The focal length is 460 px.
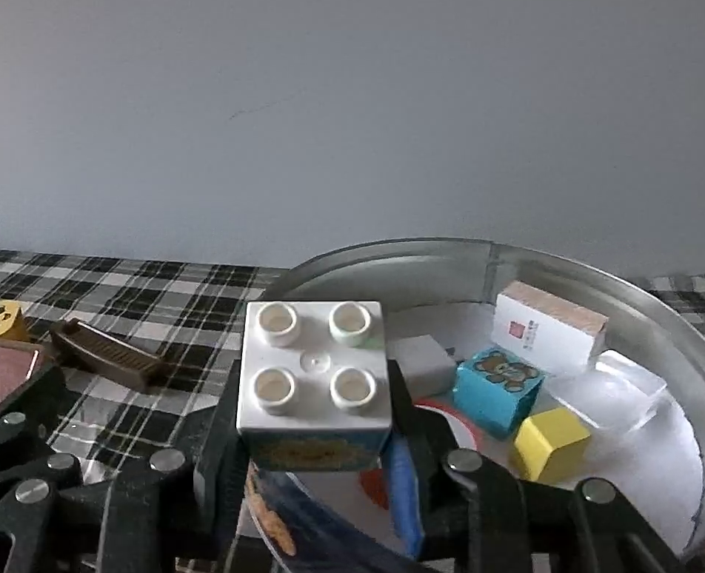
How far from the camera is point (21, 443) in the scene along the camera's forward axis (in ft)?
0.305

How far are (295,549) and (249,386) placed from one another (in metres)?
0.089

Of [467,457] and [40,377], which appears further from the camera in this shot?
[40,377]

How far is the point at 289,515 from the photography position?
136mm

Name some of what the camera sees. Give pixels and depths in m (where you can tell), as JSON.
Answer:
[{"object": "yellow cube", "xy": [550, 443], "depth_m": 0.188}, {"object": "white studded brick", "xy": [313, 376], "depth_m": 0.093}, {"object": "grey block", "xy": [423, 364], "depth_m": 0.251}, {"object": "teal bear box", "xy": [498, 386], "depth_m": 0.224}, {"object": "white card box", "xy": [550, 330], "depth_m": 0.272}, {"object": "clear block", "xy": [620, 386]}]

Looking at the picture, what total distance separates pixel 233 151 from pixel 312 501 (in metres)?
0.321

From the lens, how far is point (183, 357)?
0.288 m

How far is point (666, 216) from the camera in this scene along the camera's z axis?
1.306 feet

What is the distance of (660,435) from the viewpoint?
0.214m

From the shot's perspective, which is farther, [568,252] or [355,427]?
[568,252]

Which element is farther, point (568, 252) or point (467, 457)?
point (568, 252)

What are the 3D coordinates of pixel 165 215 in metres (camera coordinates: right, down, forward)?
(-0.175, -0.066, 0.399)

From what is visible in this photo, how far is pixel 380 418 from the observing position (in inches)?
3.48

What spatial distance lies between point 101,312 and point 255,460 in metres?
0.287

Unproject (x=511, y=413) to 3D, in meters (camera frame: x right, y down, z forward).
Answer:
(0.082, 0.066, 0.219)

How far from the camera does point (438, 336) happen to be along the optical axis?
0.316 m

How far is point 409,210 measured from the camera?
15.62 inches

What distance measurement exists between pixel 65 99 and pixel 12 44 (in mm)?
98
